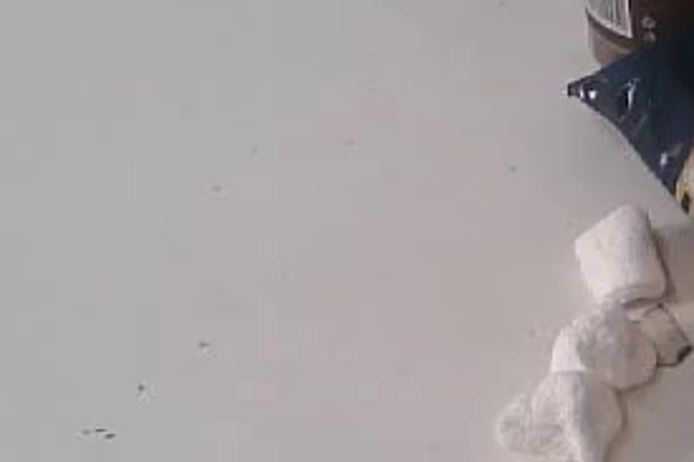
[request] Is the small white sweet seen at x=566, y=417 narrower than a width of 5.7 cm?
1: No
2: Yes
[reply] 2: Yes
[request] Picture the camera frozen in place: which way must the small white sweet move to reach the horizontal centre of the image?
1: left
2: right
[reply] 1: left
